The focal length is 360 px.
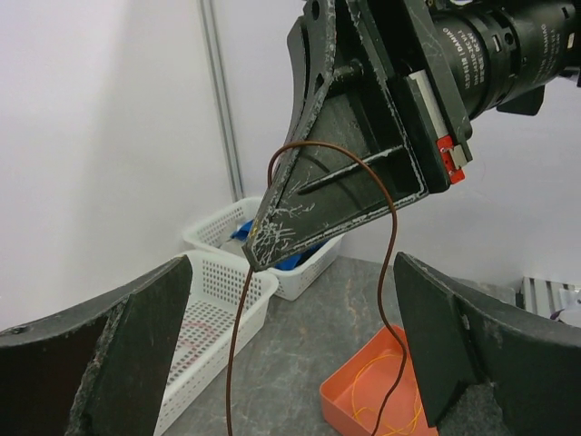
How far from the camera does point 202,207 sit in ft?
3.01

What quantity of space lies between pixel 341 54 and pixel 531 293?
768 mm

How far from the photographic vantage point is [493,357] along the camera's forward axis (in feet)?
0.24

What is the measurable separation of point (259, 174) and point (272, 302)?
369 mm

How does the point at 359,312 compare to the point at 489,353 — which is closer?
the point at 489,353

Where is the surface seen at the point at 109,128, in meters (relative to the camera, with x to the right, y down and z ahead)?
(-0.349, -0.170, 0.662)

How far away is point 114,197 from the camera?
0.69m

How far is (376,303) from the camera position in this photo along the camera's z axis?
0.74 metres

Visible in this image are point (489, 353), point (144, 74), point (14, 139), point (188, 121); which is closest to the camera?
point (489, 353)

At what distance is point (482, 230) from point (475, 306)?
2.495 feet

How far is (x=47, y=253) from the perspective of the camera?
59.4 centimetres

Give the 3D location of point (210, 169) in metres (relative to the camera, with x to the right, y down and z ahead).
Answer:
(-0.220, -0.129, 0.919)

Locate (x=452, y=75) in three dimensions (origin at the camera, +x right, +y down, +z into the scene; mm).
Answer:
(65, -59, 145)

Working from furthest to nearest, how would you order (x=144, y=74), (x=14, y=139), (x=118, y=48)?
(x=144, y=74) > (x=118, y=48) > (x=14, y=139)

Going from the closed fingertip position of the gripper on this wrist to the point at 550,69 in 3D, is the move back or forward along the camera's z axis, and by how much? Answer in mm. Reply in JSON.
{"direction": "forward", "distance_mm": 39}

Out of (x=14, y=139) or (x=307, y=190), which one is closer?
(x=307, y=190)

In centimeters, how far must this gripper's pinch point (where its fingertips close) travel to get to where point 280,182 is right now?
3.4

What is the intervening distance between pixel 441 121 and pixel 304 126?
5.6cm

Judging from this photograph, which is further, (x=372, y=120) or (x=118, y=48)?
(x=118, y=48)

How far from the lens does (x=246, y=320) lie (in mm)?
583

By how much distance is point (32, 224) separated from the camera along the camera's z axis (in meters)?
0.57

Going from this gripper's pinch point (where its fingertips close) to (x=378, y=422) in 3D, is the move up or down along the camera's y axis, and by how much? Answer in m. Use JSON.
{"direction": "down", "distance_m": 0.274}

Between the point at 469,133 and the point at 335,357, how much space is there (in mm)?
555

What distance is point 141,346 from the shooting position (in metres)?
0.10

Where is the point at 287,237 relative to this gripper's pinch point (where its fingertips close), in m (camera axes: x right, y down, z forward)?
(-0.002, -0.011, 0.001)

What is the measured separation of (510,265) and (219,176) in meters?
0.73

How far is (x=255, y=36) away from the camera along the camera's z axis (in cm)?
80.1
